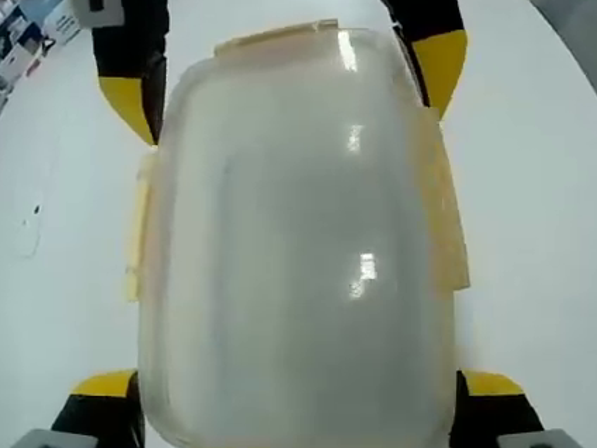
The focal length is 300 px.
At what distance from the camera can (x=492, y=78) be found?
0.552 ft

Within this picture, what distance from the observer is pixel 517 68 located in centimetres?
16.6

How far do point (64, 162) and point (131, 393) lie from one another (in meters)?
0.31

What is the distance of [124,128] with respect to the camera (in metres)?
0.24

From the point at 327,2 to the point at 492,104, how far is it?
7.23 inches

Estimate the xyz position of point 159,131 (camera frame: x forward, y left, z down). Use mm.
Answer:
(125, 65, -43)

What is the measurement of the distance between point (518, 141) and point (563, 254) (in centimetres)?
7.8

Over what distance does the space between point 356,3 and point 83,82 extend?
37.7cm

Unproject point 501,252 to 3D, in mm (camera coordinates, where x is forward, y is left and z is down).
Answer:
(137, -112, 15)

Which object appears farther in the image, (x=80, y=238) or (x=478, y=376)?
(x=80, y=238)

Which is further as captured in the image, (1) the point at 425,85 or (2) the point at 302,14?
(2) the point at 302,14

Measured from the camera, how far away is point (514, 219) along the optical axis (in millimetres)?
139

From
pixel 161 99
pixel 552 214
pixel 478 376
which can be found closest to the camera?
pixel 478 376

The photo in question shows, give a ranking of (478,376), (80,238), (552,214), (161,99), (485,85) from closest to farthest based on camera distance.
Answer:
(478,376) < (161,99) < (552,214) < (485,85) < (80,238)

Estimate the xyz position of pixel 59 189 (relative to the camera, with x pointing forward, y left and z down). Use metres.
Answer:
(0.247, 0.262, -0.040)

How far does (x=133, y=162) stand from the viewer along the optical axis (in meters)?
0.22

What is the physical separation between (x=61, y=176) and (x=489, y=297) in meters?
0.40

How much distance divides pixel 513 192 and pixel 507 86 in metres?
0.09

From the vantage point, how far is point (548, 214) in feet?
0.44

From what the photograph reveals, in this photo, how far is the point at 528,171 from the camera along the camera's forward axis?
144mm

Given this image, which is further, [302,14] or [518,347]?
[302,14]

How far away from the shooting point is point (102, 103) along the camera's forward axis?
270 mm

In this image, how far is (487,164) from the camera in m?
0.15
